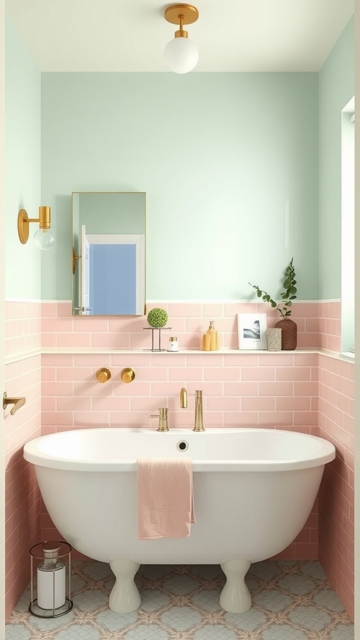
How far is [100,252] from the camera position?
3.37m

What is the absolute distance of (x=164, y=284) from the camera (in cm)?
342

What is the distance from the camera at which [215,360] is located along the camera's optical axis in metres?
3.32

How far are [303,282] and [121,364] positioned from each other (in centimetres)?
118

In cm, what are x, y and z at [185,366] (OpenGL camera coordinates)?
(3, -27, -332)

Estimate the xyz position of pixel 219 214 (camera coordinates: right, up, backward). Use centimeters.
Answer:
(23, 63, -342)

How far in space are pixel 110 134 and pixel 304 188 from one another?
3.92 feet

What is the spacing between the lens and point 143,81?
3.40 m

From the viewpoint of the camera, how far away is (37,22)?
282cm

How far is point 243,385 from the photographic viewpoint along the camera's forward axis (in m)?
3.33

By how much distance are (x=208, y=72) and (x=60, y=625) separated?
3043 millimetres

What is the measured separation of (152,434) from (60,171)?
1629mm

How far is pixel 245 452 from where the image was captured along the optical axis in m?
3.24

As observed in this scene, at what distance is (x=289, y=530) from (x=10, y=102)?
245cm

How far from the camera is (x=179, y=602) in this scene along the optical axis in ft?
9.16

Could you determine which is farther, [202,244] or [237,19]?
[202,244]

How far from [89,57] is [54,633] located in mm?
2934

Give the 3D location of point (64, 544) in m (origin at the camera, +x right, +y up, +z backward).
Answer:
(-0.58, -1.13, -2.89)

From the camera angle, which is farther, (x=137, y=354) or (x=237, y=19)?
(x=137, y=354)

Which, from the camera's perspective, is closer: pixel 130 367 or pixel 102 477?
pixel 102 477

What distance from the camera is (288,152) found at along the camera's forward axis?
134 inches
